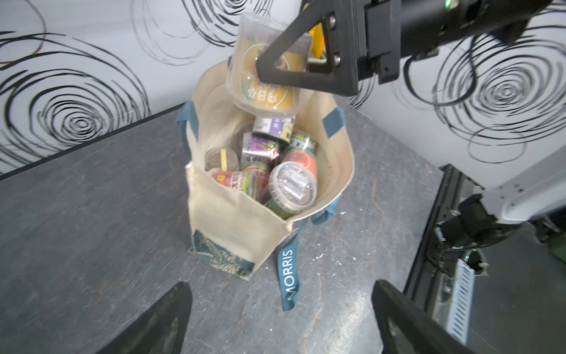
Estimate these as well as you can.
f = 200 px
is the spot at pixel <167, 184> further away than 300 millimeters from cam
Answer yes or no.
Yes.

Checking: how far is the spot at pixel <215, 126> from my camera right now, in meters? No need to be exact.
It's roughly 0.37 meters from the lens.

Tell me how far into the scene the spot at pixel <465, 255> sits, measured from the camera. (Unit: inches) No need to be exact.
It's roughly 20 inches from the lens.

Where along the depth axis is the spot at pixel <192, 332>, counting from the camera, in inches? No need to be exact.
About 12 inches.

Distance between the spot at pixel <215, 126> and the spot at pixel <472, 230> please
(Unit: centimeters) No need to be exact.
Close to 58 centimeters.

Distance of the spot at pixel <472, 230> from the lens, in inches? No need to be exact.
It's 17 inches away.

